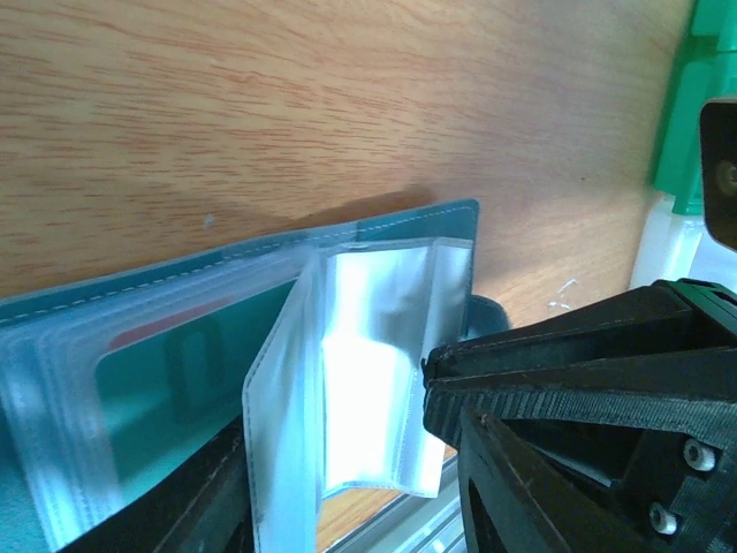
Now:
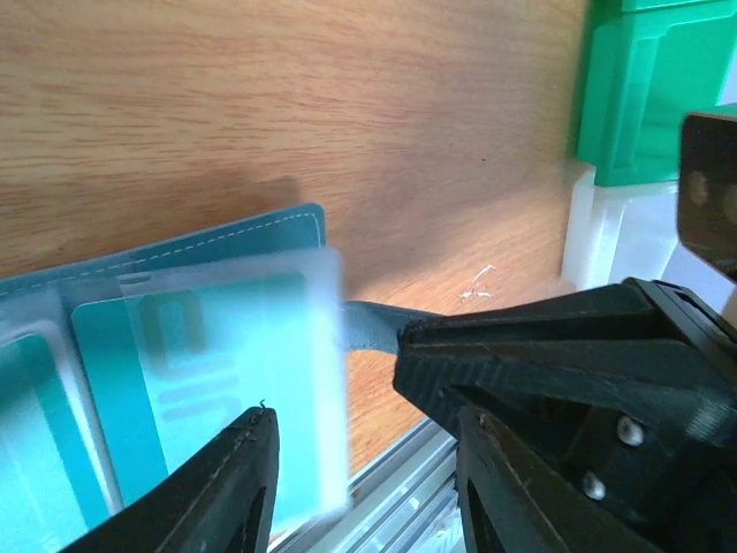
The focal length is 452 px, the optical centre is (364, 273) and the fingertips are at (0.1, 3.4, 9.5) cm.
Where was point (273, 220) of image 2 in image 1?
[445, 209]
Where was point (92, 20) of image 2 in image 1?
[361, 40]
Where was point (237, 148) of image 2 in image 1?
[424, 148]
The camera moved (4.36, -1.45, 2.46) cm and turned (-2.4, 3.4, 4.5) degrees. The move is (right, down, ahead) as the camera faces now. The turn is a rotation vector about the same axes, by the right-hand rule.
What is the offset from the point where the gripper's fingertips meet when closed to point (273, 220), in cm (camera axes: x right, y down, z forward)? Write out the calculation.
Same point in image 1: (445, 209)
Lens distortion: small
With the camera's turn undone = (445, 209) rotated by (2.4, -3.4, -4.5) degrees = (412, 185)
Shift in x = 412 - 273 = 139 px
Pixels from centre = 412 - 364 = 48 px
Depth = (focal length · move right - pixels from centre · move ahead) / shift = (452 · 4.36 - 48 · 2.46) / 139 = (1970.72 - 118.08) / 139 = 1852.64 / 139 = 13.3 cm
Right of the camera = (x - centre x) · depth / focal length = (273 - 364) · 13.3 / 452 = -2.7 cm
Down from the camera = (y - centre y) · depth / focal length = (220 - 273) · 13.3 / 452 = -1.6 cm
From the fingertips = (right, down, depth) - fingertips = (-2.7, -1.6, 13.3) - (0.1, 3.4, 9.5) = (-2.8, -5.0, 3.8) cm
If I closed now, would that point be between the fingertips? no
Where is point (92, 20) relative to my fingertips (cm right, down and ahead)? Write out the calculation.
Same point in image 1: (361, 40)
Lens distortion: small
With the camera's turn undone = (361, 40) rotated by (2.4, -3.4, -4.5) degrees = (314, 17)
Shift in x = 314 - 92 = 222 px
Pixels from centre = 314 - 364 = -50 px
Depth = (focal length · move right - pixels from centre · move ahead) / shift = (452 · 4.36 - (-50) · 2.46) / 222 = (1970.72 - (-123)) / 222 = 2093.72 / 222 = 9.4 cm
Right of the camera = (x - centre x) · depth / focal length = (92 - 364) · 9.4 / 452 = -5.7 cm
Down from the camera = (y - centre y) · depth / focal length = (20 - 273) · 9.4 / 452 = -5.3 cm
From the fingertips = (right, down, depth) - fingertips = (-5.7, -5.3, 9.4) - (0.1, 3.4, 9.5) = (-5.8, -8.7, -0.1) cm
If I closed now, would that point be between the fingertips? no
